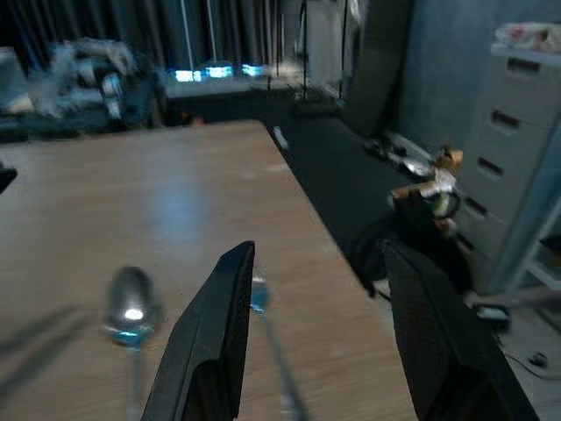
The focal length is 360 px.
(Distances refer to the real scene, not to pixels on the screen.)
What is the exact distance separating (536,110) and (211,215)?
2.877ft

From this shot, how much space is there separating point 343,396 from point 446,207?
1094 mm

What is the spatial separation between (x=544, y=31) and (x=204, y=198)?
92.3 centimetres

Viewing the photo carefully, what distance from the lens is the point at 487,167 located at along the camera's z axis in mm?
1021

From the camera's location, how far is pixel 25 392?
235mm

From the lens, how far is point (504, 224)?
3.260 ft

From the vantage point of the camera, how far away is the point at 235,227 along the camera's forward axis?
15.24 inches

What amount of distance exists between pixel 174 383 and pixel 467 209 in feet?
3.99

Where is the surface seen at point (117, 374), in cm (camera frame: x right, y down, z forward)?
(-11.1, 11.5, 24.2)

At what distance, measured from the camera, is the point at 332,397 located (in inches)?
8.73

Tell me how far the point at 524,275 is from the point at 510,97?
1.895 ft

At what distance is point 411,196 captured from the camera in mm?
1191

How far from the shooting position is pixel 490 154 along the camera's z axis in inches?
39.58

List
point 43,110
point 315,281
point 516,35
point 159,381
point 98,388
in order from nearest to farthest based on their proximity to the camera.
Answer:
1. point 159,381
2. point 98,388
3. point 315,281
4. point 516,35
5. point 43,110

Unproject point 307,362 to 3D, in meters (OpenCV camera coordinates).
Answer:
(0.018, 0.108, 0.244)

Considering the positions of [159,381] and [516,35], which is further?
[516,35]

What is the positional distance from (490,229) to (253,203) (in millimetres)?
895

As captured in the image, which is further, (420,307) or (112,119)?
(112,119)

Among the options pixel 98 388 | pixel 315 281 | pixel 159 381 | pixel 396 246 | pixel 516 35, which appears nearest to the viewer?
pixel 159 381

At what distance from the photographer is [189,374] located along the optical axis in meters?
0.06

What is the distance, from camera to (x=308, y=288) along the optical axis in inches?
12.02

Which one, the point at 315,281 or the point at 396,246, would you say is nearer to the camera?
the point at 396,246

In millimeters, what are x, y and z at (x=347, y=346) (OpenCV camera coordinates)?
(48, 100, 253)
